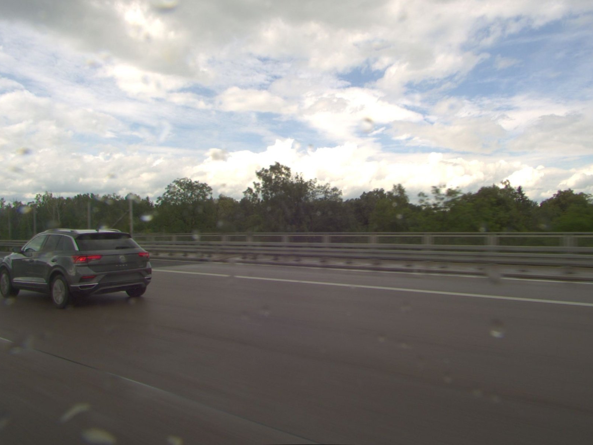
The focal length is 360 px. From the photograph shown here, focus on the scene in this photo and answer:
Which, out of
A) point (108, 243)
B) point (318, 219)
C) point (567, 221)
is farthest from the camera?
point (318, 219)

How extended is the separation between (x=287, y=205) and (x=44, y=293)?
5048 cm

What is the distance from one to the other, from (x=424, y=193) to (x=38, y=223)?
41.0 meters

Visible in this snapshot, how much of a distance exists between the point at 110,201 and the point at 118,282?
87.8ft

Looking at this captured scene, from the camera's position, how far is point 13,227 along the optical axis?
40.6 m

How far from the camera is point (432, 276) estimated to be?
11969 mm

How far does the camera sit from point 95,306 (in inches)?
259

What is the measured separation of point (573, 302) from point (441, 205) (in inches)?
1369

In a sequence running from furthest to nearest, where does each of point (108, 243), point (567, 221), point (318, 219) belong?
point (318, 219) → point (567, 221) → point (108, 243)

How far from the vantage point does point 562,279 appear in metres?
11.1

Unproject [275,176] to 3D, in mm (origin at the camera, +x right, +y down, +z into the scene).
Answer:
(-3336, -7332, 60243)

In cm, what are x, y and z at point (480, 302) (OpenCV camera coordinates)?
(392, 164, 761)

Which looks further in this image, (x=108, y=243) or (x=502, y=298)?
(x=502, y=298)

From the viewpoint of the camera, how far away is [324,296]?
329 inches

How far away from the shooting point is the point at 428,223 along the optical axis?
149ft

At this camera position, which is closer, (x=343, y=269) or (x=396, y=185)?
(x=343, y=269)

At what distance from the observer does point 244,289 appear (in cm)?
938

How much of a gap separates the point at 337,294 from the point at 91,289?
16.8 feet

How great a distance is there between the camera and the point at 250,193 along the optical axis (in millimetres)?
62518

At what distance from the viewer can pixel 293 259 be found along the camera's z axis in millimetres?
17461

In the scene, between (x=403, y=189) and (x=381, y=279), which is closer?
(x=381, y=279)

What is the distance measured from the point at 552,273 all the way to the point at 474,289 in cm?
447

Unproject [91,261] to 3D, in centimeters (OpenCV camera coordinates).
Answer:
(-372, 69, 672)
